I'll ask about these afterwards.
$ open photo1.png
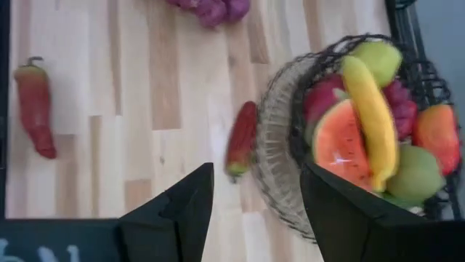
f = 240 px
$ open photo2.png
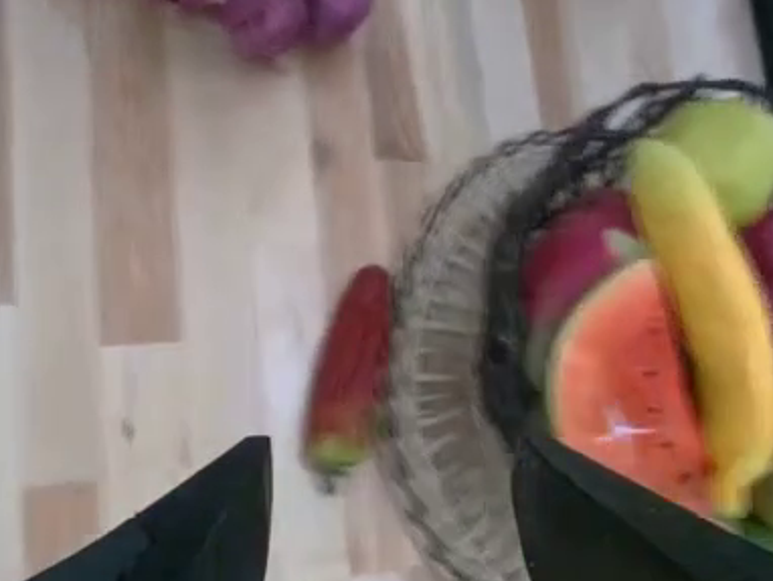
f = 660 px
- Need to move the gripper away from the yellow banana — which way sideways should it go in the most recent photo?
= left
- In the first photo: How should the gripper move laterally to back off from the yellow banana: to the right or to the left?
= left
